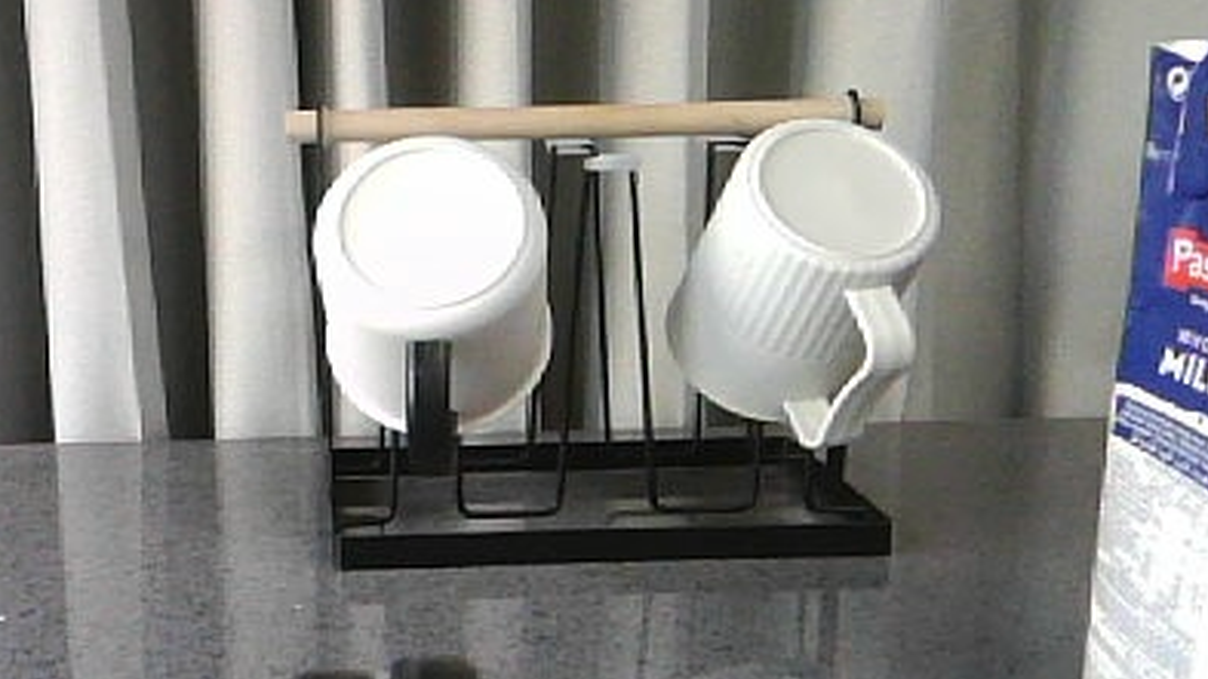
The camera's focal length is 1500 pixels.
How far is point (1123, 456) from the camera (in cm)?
42.6
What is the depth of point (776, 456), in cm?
70.0
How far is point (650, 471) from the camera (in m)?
0.677
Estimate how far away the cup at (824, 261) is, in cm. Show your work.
Real span ≈ 11.8 cm
Edge pixels: (749, 416), (884, 140)
Span in the image = sqrt((884 - 749)^2 + (416 - 140)^2) = 307 px
Depth = focal length * real span / span in the image = 1500 * 11.8 / 307 = 57.7 cm
